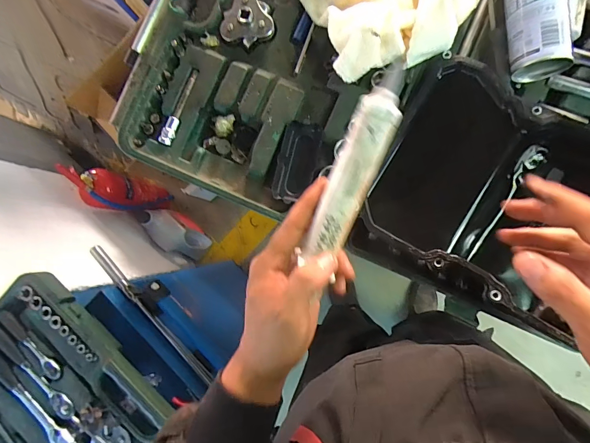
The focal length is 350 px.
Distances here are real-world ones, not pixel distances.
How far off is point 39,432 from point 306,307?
590mm

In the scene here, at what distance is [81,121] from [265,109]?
1.53 meters

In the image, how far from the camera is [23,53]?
1.47 metres

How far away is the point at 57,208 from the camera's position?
1.07 meters

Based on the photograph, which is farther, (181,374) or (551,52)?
(181,374)

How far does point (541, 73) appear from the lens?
44.4cm

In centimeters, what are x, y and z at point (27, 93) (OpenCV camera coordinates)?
(-119.8, -57.4, 157.1)

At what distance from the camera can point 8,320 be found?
58.6cm

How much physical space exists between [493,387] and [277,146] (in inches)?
14.49

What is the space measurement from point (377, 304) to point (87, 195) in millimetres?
1145

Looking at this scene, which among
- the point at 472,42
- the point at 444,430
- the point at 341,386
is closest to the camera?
the point at 444,430

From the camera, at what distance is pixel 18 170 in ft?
3.43

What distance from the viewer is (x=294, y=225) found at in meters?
0.30

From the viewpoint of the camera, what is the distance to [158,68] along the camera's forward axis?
0.50 metres

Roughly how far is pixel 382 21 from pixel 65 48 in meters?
1.37

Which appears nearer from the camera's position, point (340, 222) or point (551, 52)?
point (340, 222)

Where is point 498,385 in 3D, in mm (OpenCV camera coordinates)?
(178, 144, 308)

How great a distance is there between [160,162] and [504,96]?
0.46 metres

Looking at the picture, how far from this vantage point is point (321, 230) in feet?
0.95

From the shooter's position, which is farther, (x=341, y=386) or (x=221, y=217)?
(x=221, y=217)

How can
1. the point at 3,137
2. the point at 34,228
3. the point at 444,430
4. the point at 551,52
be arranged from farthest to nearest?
the point at 3,137, the point at 34,228, the point at 551,52, the point at 444,430

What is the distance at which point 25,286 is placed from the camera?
0.58 meters

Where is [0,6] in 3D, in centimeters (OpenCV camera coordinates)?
(-111.8, -81.4, 132.9)
